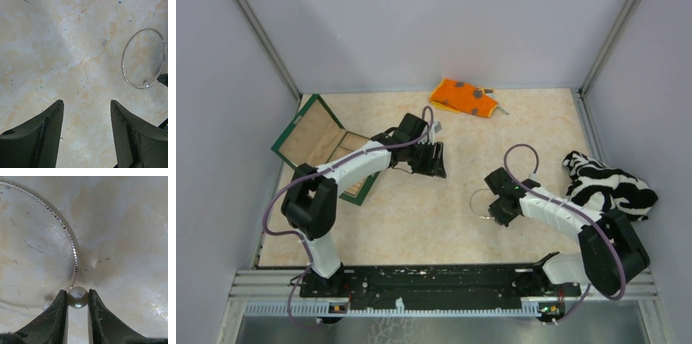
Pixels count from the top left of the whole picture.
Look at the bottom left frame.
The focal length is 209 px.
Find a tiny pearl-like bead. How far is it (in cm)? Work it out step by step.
Position in the image: (77, 298)
Edges: (78, 286), (78, 308)
Size in the image = 308 - 286 = 22 px
True size ≈ 1.5 cm
Depth = focal length · true size / size in the image = 209 · 1.5 / 22 = 14.2 cm
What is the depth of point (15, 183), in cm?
12.1
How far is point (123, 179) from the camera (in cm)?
10.9
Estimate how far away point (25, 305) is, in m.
0.183
